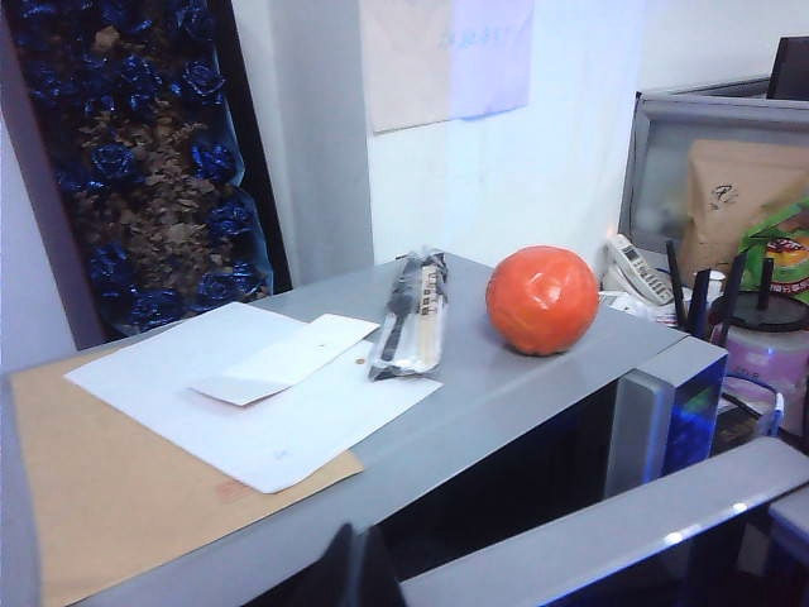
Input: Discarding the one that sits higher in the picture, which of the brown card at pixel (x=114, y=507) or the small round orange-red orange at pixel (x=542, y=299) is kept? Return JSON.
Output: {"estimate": "the brown card"}
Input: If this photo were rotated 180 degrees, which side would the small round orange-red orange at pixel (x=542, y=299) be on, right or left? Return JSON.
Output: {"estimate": "left"}
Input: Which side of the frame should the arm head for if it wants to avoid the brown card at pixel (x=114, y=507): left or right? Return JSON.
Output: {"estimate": "right"}
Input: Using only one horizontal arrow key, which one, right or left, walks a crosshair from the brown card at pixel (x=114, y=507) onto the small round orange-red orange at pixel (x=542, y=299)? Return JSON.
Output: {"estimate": "right"}
